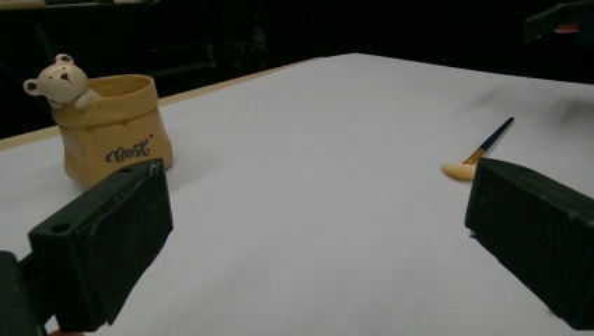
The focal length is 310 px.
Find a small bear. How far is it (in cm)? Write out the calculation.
Location: (60, 83)
Endpoints: (49, 100), (82, 71)
Size in pixels = √((82 - 49)² + (100 - 71)²) = 44 px
Actual size ≈ 2.8 cm
Distance from the camera = focal length · actual size / size in pixels = 310 · 2.8 / 44 = 19.7 cm
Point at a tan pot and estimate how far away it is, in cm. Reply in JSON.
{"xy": [114, 135], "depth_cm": 22.9}
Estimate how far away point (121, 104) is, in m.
0.224
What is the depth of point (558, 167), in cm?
26.6
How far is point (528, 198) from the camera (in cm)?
7.5
